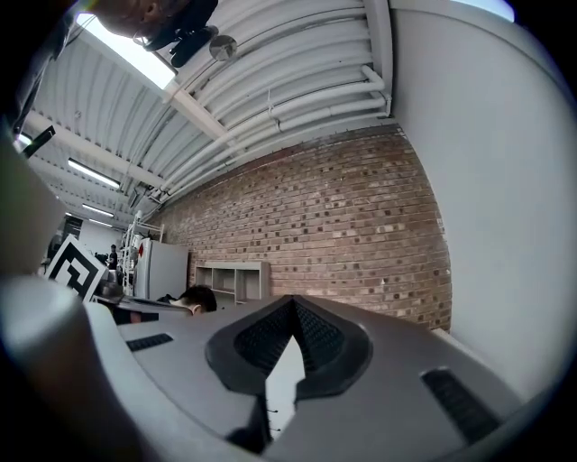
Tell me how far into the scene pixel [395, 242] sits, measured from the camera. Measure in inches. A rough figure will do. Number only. 32
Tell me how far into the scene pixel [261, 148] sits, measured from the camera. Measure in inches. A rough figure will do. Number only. 53
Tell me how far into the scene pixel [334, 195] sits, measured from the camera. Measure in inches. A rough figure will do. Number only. 41
